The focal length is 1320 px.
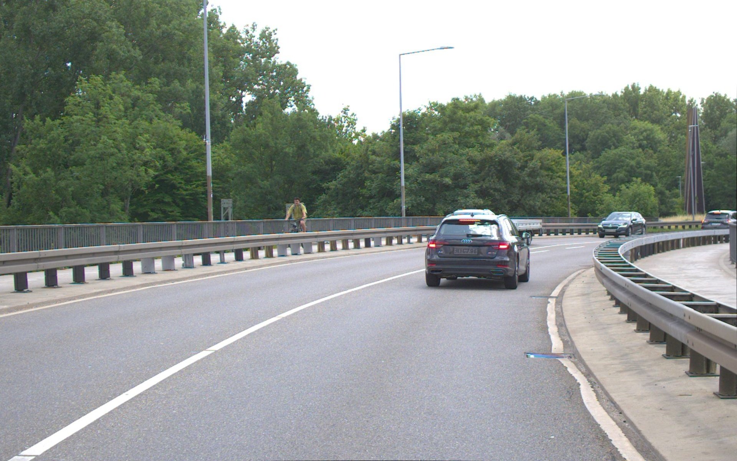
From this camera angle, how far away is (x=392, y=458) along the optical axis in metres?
8.10

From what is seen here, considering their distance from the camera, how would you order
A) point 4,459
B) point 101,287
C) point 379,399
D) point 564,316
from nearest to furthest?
point 4,459 → point 379,399 → point 564,316 → point 101,287

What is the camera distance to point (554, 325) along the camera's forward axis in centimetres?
1738

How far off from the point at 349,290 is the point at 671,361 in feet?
39.5

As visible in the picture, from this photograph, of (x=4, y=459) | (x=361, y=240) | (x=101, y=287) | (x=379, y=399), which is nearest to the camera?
(x=4, y=459)

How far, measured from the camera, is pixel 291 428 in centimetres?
916

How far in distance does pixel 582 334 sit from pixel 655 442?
7277mm

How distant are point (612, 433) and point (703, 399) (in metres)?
1.35

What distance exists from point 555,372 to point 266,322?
18.7 ft

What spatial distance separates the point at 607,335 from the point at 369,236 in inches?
1164

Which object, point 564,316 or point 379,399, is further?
point 564,316

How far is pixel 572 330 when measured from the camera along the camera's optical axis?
1669cm

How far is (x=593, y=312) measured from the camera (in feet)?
61.9

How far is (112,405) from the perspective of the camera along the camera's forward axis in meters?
9.95

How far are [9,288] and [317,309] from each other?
5618 mm

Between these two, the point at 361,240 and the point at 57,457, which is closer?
the point at 57,457

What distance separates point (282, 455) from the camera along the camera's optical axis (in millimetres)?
8169

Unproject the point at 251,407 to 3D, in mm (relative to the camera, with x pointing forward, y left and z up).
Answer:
(10164, 887, -1395)

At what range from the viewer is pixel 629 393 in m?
10.7

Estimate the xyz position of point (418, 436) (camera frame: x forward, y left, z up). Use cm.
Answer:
(890, -36, -142)

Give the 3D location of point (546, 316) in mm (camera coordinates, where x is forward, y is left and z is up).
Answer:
(18986, -2603, -1297)

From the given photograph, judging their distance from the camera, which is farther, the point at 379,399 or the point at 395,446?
the point at 379,399

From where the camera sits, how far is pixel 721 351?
29.8 ft
